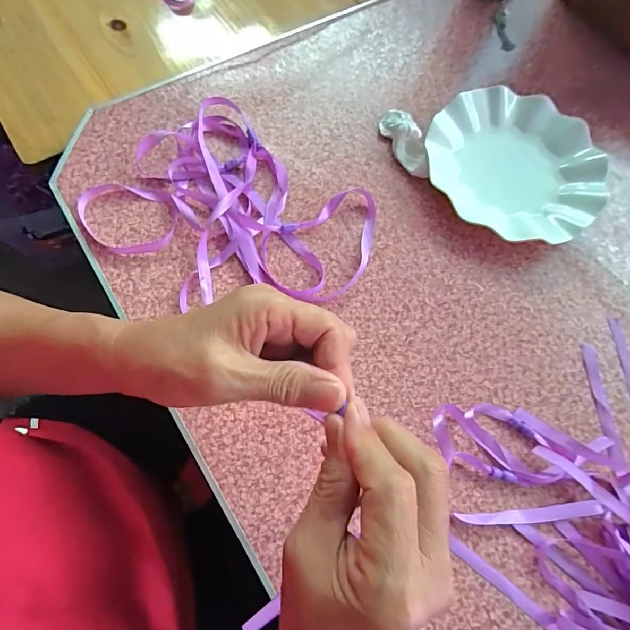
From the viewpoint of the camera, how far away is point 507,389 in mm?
350

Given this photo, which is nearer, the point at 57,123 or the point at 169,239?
the point at 169,239

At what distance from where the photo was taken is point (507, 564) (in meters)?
0.304

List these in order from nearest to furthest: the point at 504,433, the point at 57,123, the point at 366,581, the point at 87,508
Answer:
the point at 366,581 → the point at 87,508 → the point at 504,433 → the point at 57,123

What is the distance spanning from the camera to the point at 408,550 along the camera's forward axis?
15.7 centimetres

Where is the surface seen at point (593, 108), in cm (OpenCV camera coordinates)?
(32.1, -23.8, 46.2)

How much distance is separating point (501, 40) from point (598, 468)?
0.487 metres

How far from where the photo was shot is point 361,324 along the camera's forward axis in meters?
0.361

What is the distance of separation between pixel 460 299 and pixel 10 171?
1258 mm

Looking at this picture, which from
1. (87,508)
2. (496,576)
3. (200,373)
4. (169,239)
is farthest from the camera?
(169,239)

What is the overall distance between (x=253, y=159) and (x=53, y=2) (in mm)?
384

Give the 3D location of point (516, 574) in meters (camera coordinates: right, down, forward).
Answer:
(0.152, 0.196, 0.302)

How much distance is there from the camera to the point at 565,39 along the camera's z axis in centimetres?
50.4

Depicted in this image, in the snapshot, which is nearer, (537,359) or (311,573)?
(311,573)

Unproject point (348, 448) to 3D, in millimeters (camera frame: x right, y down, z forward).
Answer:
(15, 60, 181)

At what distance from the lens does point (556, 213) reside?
0.392 m

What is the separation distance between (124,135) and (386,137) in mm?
275

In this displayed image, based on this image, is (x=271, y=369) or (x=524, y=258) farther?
(x=524, y=258)

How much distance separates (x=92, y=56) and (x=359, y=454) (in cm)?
56.8

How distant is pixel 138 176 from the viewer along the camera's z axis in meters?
0.400

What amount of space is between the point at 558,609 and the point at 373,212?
0.357 metres

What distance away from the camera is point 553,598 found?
298 millimetres

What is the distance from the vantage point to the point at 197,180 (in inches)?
15.87
